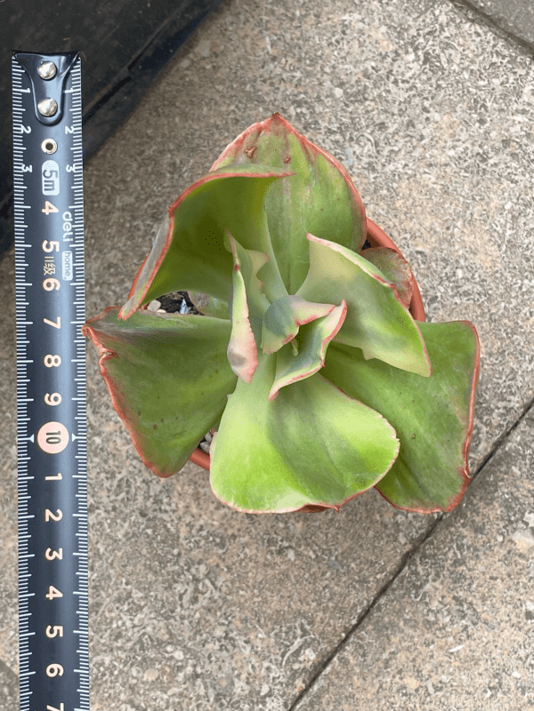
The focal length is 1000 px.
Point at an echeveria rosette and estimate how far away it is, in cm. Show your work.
Pixel: (289, 343)
Edge pixels: (177, 199), (425, 511)
Apparent span = sqrt((425 - 177)^2 + (511 - 199)^2) = 399 px
Real span ≈ 9.4 cm
Distance = focal length * real span / apparent span = 1000 * 9.4 / 399 = 23.6 cm
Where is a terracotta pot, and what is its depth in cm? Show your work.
Pixel: (414, 310)
Edge pixels: (208, 470), (398, 249)
Apparent span = sqrt((398 - 208)^2 + (470 - 249)^2) = 291 px
Real span ≈ 8.2 cm
Distance = focal length * real span / apparent span = 1000 * 8.2 / 291 = 28.2 cm
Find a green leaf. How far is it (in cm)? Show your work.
Pixel: (421, 413)
Edge pixels: (419, 324), (435, 509)
Apparent span = sqrt((435 - 419)^2 + (509 - 324)^2) = 186 px
Real span ≈ 4.5 cm
Distance = focal length * real span / apparent span = 1000 * 4.5 / 186 = 24.2 cm
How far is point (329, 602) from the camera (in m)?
0.322
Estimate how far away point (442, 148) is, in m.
0.338
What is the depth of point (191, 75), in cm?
33.9
